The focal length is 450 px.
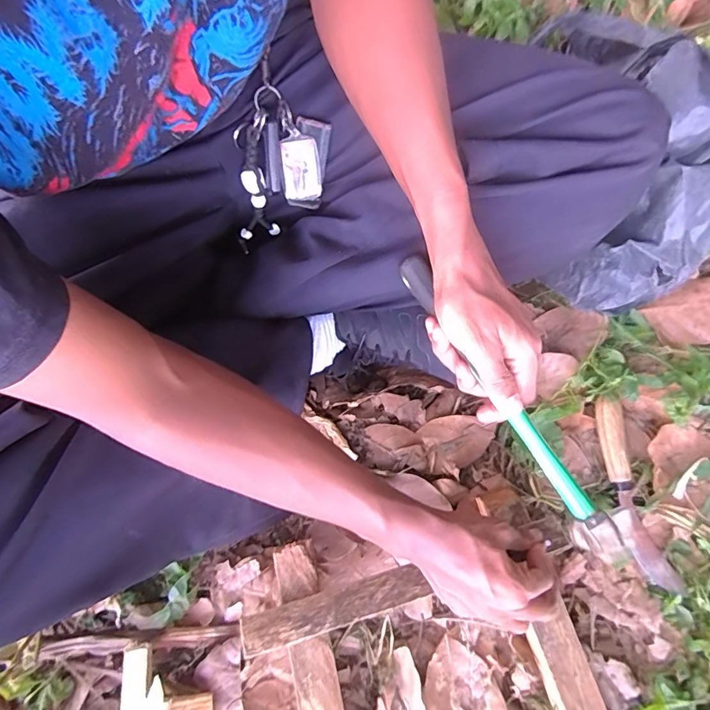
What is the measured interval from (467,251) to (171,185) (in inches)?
10.11

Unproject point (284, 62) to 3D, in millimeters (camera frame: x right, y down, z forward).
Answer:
(-64, -267, 411)

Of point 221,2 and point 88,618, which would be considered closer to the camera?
point 221,2

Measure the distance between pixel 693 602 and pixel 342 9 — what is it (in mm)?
592

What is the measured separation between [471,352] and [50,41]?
0.934 ft

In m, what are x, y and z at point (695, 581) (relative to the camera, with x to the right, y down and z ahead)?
(0.331, 0.220, 0.439)

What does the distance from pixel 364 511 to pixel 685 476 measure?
350 mm

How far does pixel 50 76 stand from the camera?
0.209 metres

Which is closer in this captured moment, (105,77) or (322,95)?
(105,77)

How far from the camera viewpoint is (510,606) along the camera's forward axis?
348 millimetres

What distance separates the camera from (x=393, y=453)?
48.9cm

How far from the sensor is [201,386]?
0.295m

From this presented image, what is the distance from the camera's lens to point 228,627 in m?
0.430

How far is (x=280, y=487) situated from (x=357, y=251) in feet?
0.693

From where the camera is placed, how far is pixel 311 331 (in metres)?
0.456

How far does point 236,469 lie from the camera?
0.985 ft

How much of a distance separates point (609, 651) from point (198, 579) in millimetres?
401

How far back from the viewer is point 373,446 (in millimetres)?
494

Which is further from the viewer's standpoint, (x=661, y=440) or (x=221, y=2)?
(x=661, y=440)

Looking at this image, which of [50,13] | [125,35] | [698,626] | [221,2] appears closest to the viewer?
[50,13]

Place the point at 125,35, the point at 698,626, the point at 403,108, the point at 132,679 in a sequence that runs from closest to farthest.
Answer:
the point at 125,35, the point at 403,108, the point at 132,679, the point at 698,626

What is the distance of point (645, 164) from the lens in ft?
1.096

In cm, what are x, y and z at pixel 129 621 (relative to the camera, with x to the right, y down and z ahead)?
(-21.2, 25.0, 42.4)
